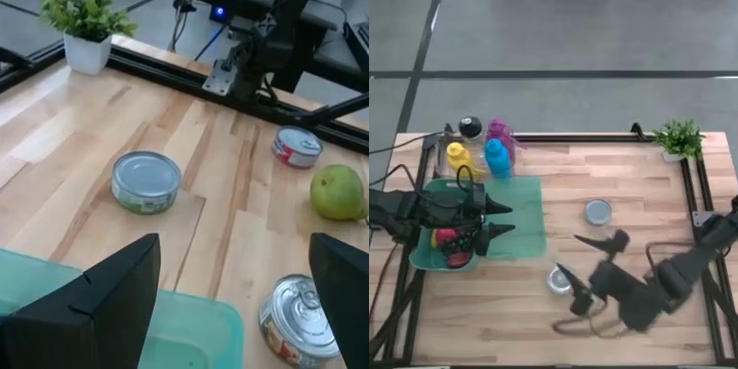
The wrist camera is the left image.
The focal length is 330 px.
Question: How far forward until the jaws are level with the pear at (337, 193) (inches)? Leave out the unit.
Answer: 13.0

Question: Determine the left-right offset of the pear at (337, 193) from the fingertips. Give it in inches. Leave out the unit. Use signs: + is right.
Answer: 6.6

